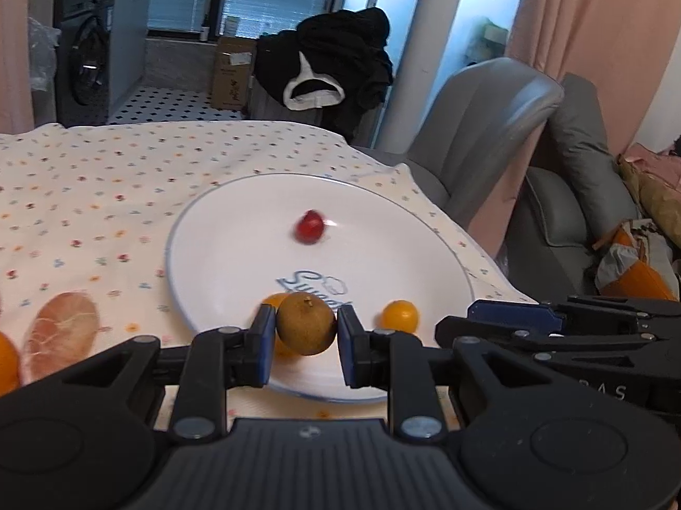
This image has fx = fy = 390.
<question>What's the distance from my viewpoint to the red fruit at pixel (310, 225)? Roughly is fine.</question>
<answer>It's roughly 30 cm from the lens.</answer>
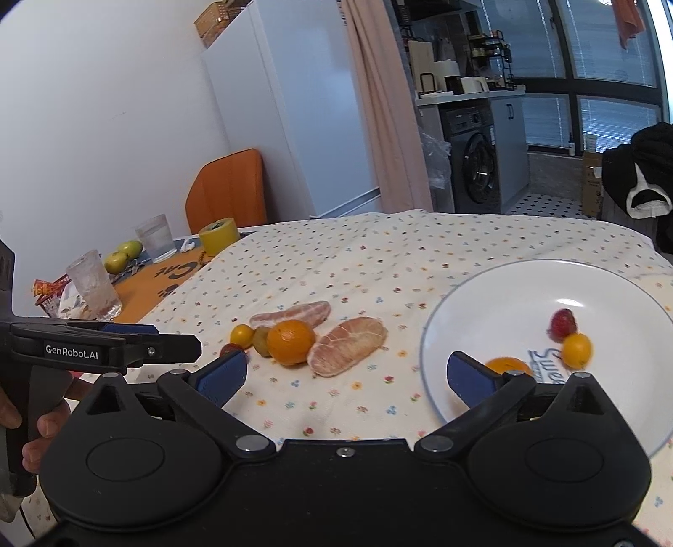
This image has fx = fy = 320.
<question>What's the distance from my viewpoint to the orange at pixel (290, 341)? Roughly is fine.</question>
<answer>It's roughly 26 cm from the lens.</answer>
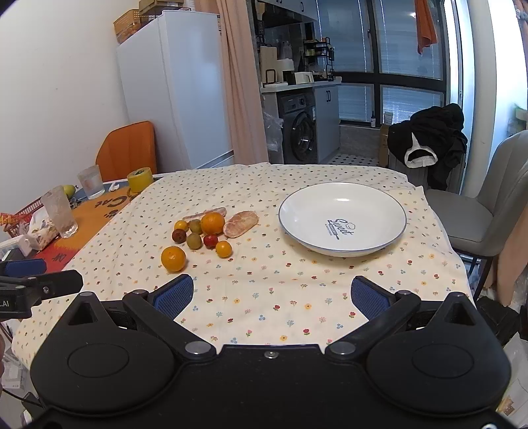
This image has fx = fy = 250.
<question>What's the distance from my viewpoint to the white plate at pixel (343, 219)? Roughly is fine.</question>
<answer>It's roughly 42 cm from the lens.</answer>
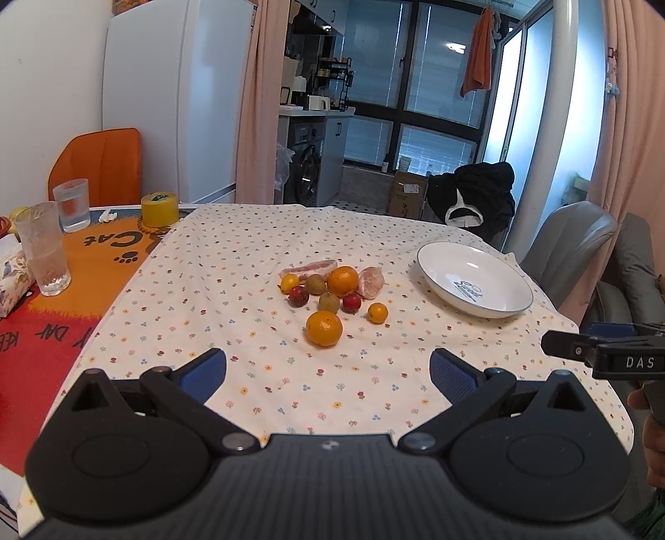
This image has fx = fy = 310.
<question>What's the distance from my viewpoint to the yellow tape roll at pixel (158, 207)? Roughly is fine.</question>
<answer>It's roughly 53 cm from the lens.</answer>
